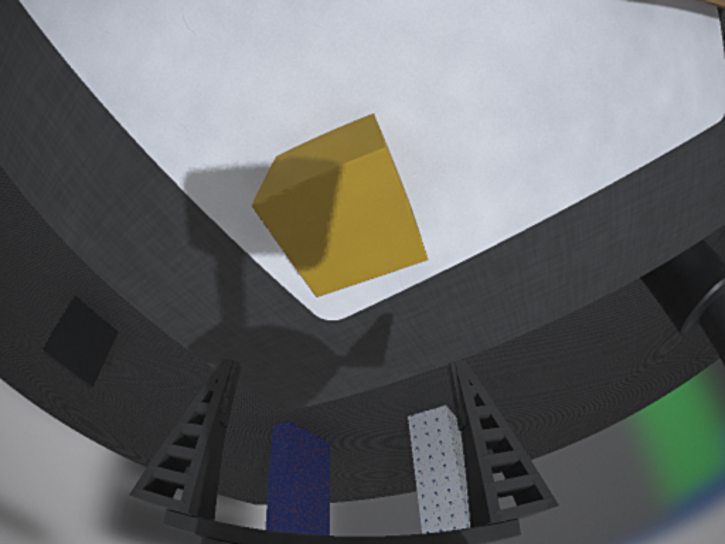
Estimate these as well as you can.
depth of point (302,196)
(A) 0.088 m
(B) 0.062 m
(A)
How far away does the block near (340,208) sit from the point where this was shot?
(A) 0.064 m
(B) 0.091 m
(C) 0.129 m
(D) 0.045 m
(B)
How far apart, point to point, are the block near (340,208) and point (319,434)?
(A) 2.172 m
(B) 3.954 m
(A)
Compute the depth of point (128,220) in camera coordinates.
(A) 0.064 m
(B) 0.281 m
(C) 0.134 m
(D) 0.031 m
(C)
Which is further off, point (319,434) or point (612,3)?
(A) point (319,434)
(B) point (612,3)
(A)
Is the distance from the camera to point (384,114) greater than the distance to point (9,308)?
(A) Yes
(B) No
(B)
Less than 0.2 m between the lens and point (139,40)?
(A) No
(B) Yes
(B)
